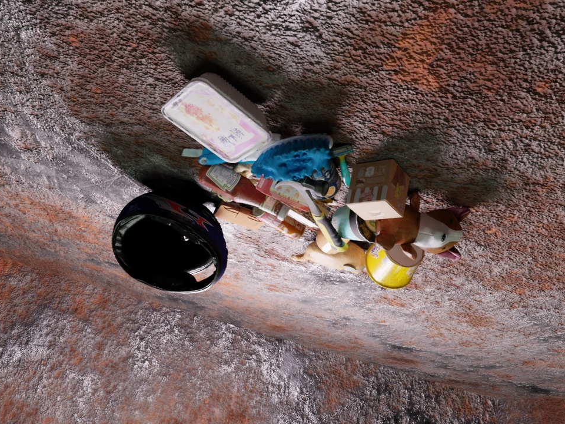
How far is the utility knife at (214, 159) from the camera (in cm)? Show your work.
Edges: (182, 156), (250, 156)
True size across the view ≈ 14.7 cm
Apparent size = 250 - 182 = 68 px
Focal length ≈ 540 px
Distance = focal length · true size / apparent size = 540 · 14.7 / 68 = 116.7 cm
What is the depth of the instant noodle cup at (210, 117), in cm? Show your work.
Edges: (178, 91), (259, 154)
True size across the view ≈ 18.3 cm
Apparent size = √((259 - 178)² + (154 - 91)²) = 103 px
Distance = focal length · true size / apparent size = 540 · 18.3 / 103 = 95.9 cm
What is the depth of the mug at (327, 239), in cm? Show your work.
Edges: (317, 232), (346, 250)
True size across the view ≈ 8.6 cm
Apparent size = √((346 - 317)² + (250 - 232)²) = 34 px
Distance = focal length · true size / apparent size = 540 · 8.6 / 34 = 136.6 cm
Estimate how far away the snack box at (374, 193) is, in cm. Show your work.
Edges: (346, 196), (407, 196)
True size across the view ≈ 12.5 cm
Apparent size = 407 - 346 = 61 px
Distance = focal length · true size / apparent size = 540 · 12.5 / 61 = 110.7 cm
